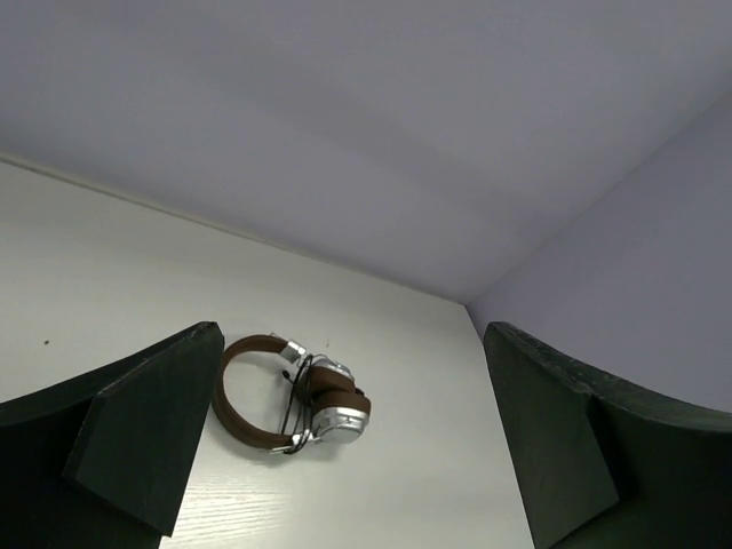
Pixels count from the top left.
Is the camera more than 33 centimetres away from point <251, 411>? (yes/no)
Yes
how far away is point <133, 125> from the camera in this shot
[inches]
22.8 inches
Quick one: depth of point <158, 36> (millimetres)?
509 millimetres
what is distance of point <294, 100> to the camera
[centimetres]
60.9 centimetres
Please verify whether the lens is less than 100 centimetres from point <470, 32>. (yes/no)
Yes
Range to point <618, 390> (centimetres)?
8.6 centimetres
